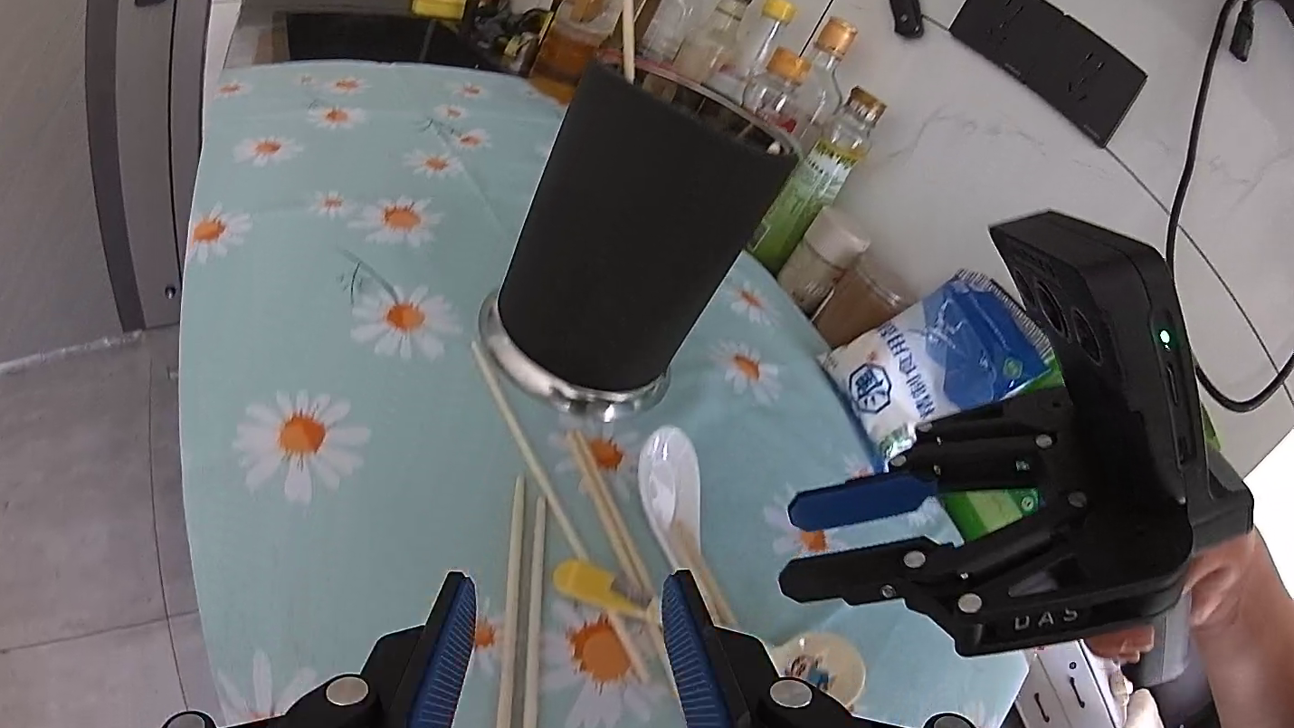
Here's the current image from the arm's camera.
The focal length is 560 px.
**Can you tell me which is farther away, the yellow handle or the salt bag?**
The salt bag.

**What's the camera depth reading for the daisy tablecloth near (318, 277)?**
291 mm.

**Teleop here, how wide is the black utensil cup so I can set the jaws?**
98 mm.

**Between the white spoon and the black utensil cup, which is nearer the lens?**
The black utensil cup.

